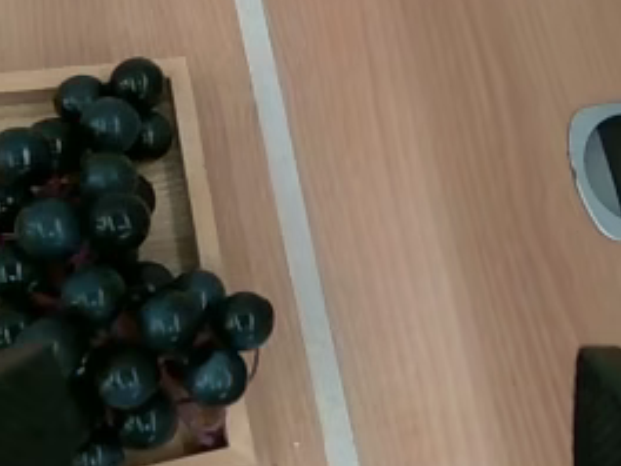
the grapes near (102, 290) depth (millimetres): 310
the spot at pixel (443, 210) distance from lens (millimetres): 409
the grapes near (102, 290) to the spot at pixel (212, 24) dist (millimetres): 149
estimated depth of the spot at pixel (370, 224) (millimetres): 401
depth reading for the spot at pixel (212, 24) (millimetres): 407
